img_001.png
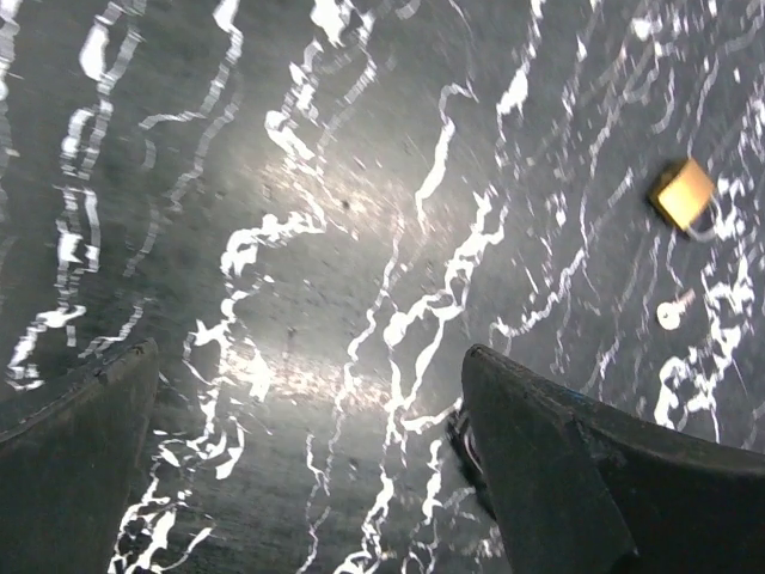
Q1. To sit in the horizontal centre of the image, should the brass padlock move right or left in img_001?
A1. Left.

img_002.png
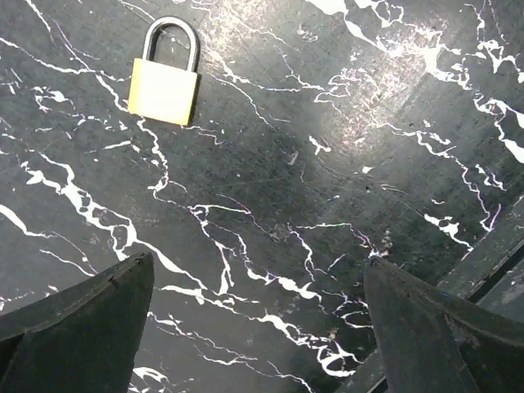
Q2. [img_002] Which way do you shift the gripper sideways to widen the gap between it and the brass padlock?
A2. Right.

